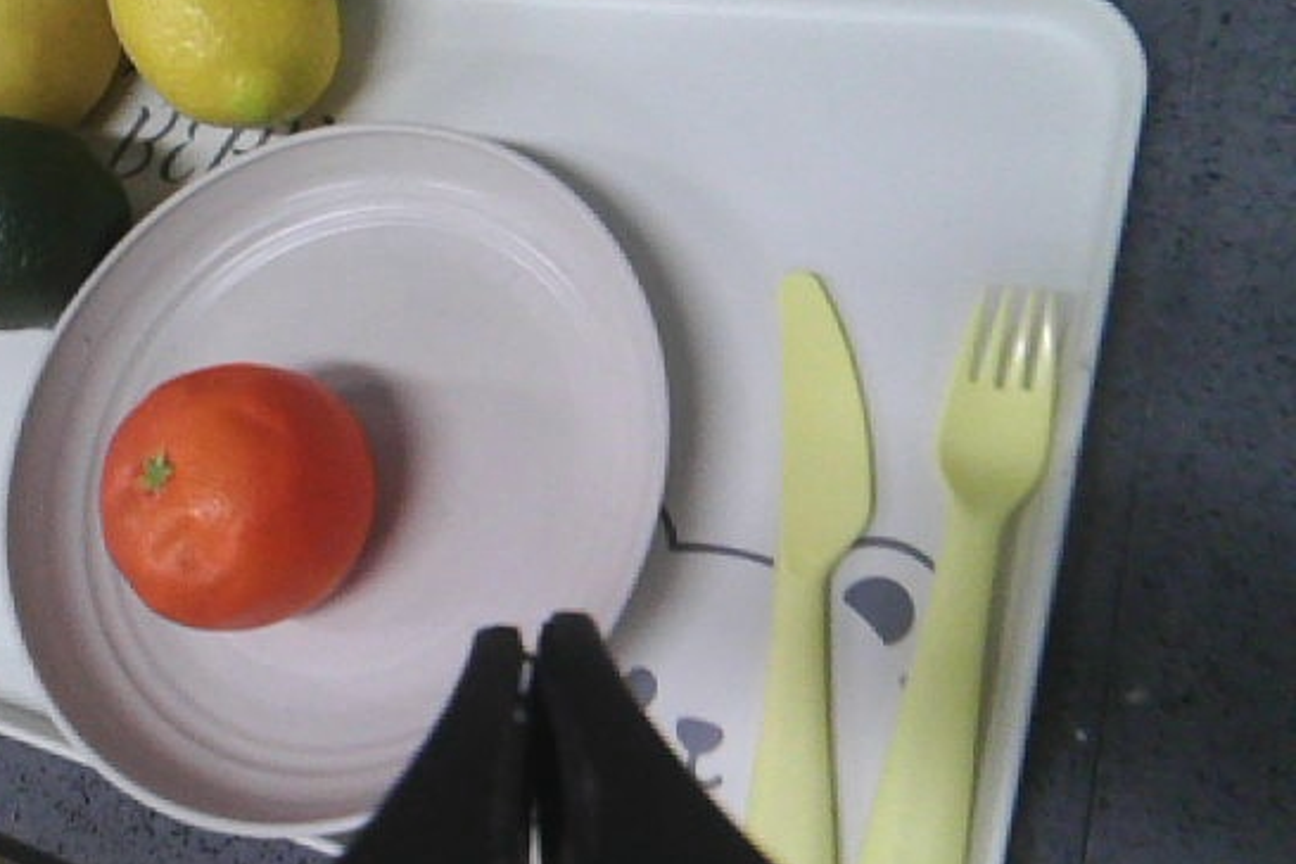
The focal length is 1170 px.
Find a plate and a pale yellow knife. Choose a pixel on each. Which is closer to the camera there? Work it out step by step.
Plate: pixel (407, 264), depth: about 35.2 cm
Pale yellow knife: pixel (829, 459), depth: about 29.3 cm
Comparison: 29.3 < 35.2
Answer: pale yellow knife
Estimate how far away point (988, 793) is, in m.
0.256
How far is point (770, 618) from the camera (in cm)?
28.9
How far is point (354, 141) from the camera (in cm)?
34.8
